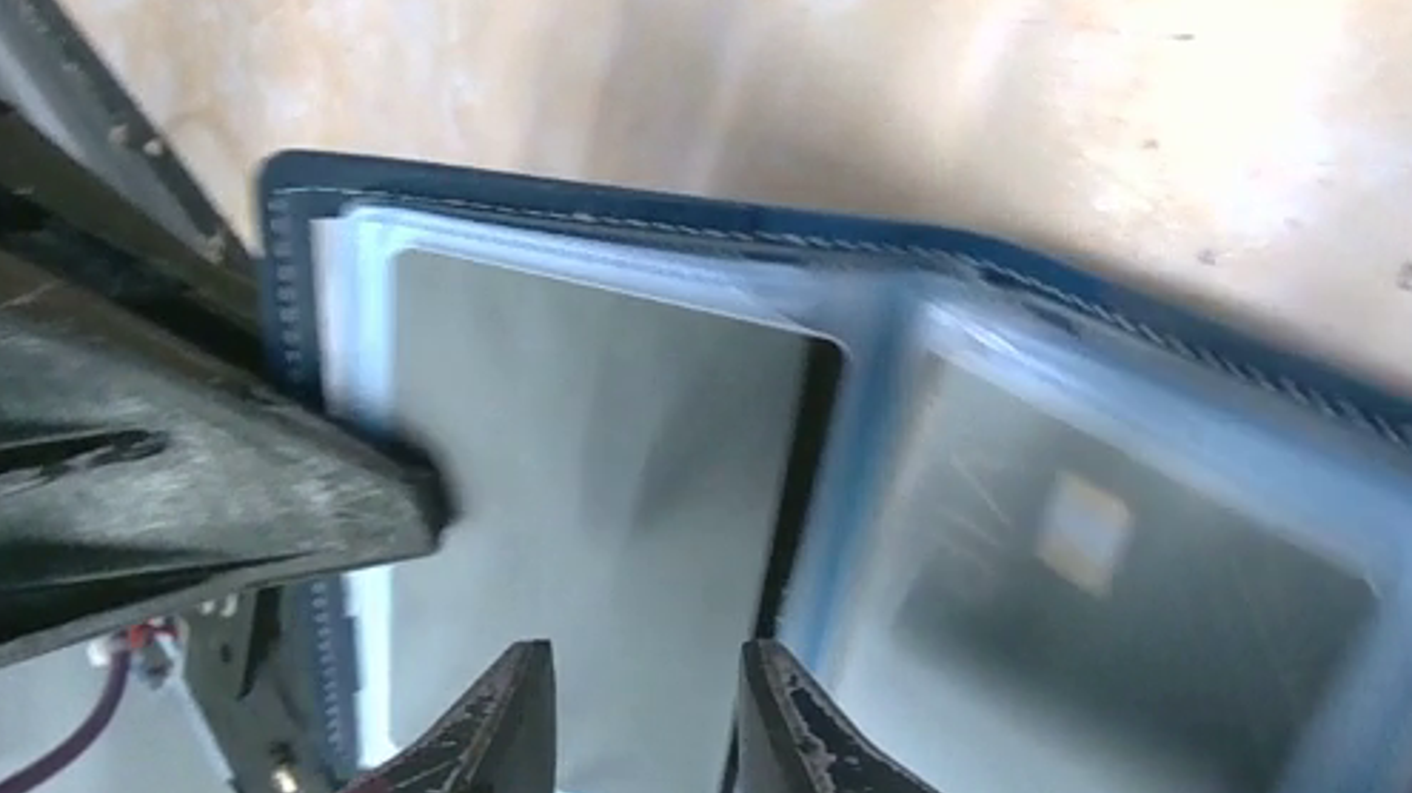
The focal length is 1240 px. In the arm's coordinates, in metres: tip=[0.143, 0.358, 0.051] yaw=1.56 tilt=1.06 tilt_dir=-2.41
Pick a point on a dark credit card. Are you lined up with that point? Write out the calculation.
Dark credit card: pixel (597, 492)
Going straight down, the gripper lands at: (808, 626)
Offset right in the image: about -0.013 m
Offset up in the image: about 0.020 m
Image right, in the arm's axes = (cos(yaw), sin(yaw)) = (cos(1.56), sin(1.56)) = (0.011, 1.000)
Image up, in the arm's axes = (-sin(yaw), cos(yaw)) = (-1.000, 0.011)
Move = offset right * image right + offset up * image up = -0.013 * (0.011, 1.000) + 0.020 * (-1.000, 0.011) = (-0.020, -0.013) m
New position = tip + move = (0.143, 0.358) + (-0.020, -0.013) = (0.123, 0.345) m
Distance to move = sqrt((-0.020)^2 + (-0.013)^2) = 0.024 m
Lined up (within 0.02 m)? 0.024 >= 0.02, so no
